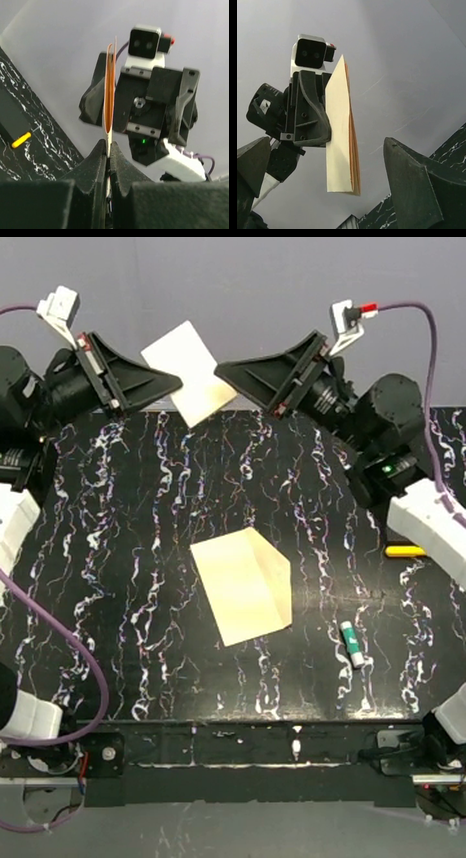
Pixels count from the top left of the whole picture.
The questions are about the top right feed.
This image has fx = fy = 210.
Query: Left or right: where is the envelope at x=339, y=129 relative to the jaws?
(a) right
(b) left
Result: a
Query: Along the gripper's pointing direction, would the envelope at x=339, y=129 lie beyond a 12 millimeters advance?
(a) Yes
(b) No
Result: a
